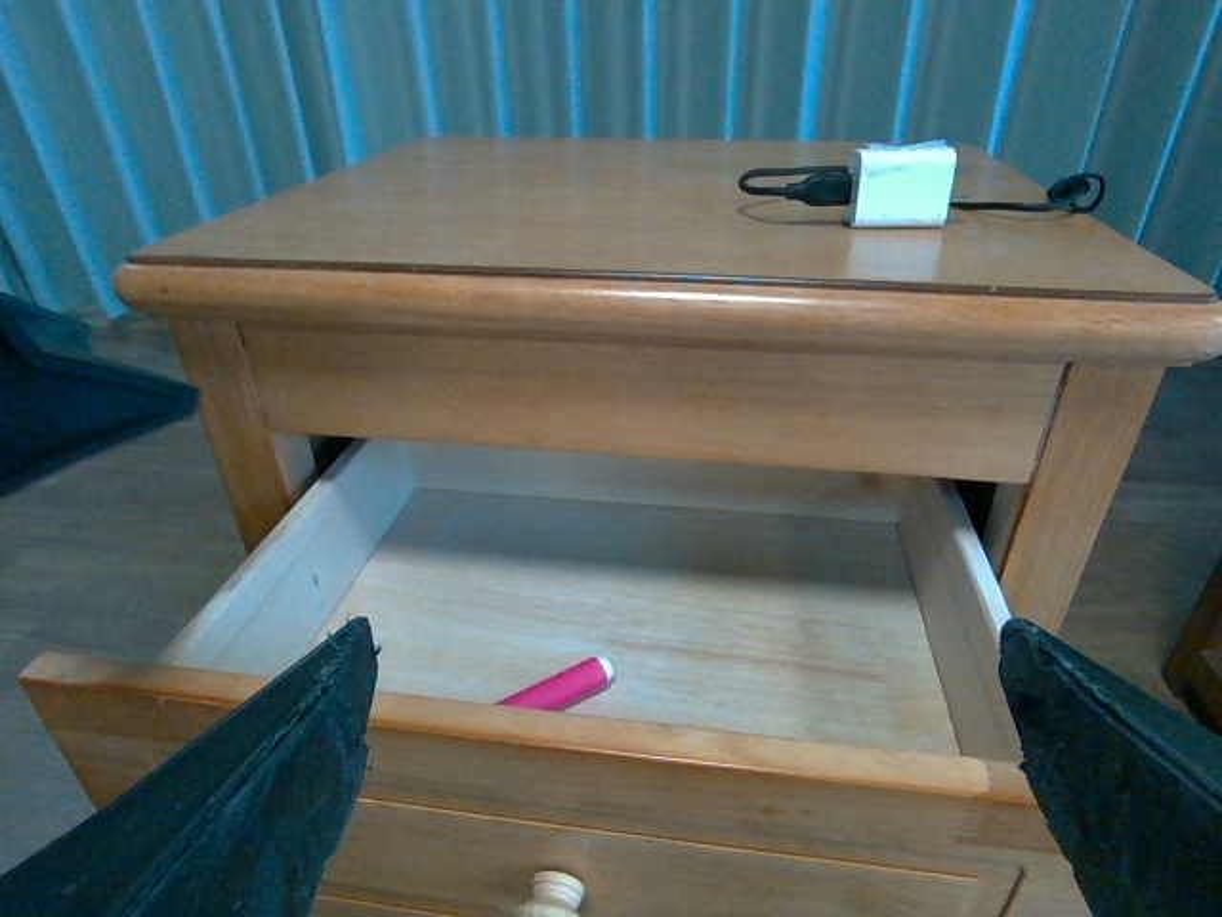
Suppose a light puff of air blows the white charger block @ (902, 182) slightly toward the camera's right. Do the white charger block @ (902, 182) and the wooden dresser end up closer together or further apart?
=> Further apart.
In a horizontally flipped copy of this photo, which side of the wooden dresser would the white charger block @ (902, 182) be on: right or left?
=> Left.
